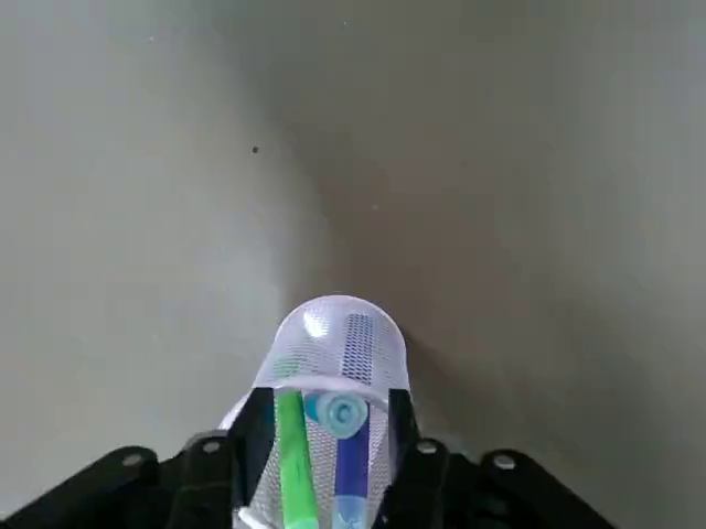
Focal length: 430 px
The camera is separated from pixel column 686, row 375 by 0.262 m.
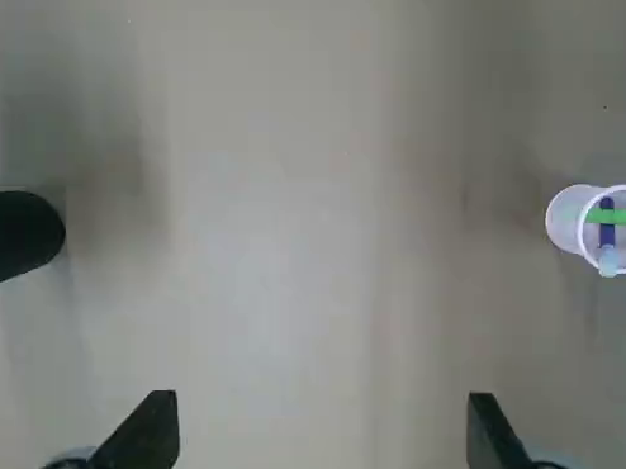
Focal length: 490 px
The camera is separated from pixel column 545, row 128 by 0.552 m.
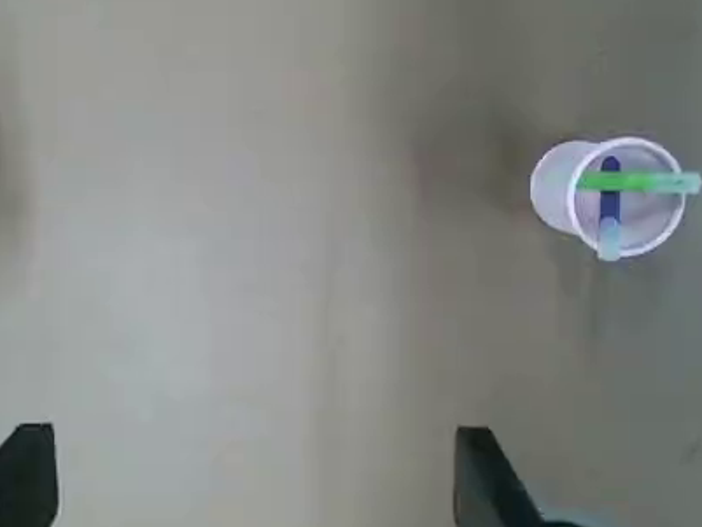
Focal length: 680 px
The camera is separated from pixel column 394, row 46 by 0.583 m.
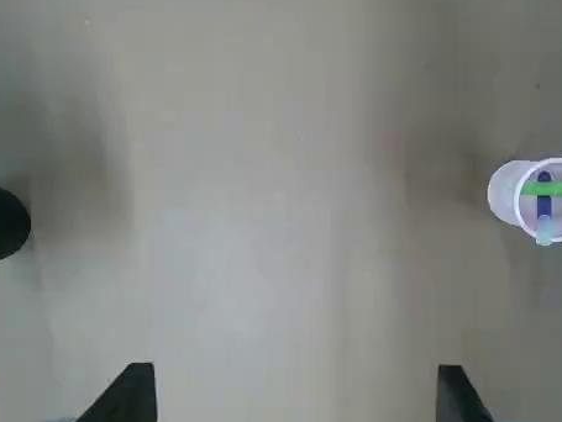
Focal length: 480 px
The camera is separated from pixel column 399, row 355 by 0.616 m.
